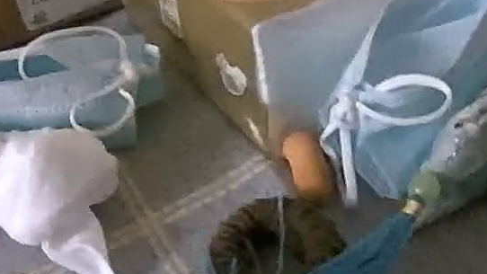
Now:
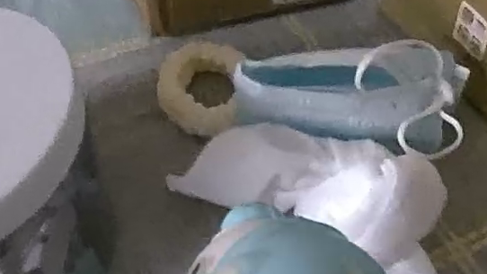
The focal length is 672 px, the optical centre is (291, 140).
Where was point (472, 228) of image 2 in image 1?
[167, 202]
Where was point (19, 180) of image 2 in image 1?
out of view
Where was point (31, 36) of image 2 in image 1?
out of view
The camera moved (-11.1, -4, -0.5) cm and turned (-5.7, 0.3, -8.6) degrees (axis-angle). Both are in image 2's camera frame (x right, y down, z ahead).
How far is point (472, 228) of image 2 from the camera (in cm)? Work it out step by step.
Match in image 1: (167, 202)
Lens distortion: too large to triangulate
Depth by eye ≈ 23.8 cm
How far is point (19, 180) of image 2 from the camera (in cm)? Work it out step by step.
Match in image 1: out of view, so can't triangulate
Depth by eye ≈ 16.0 cm
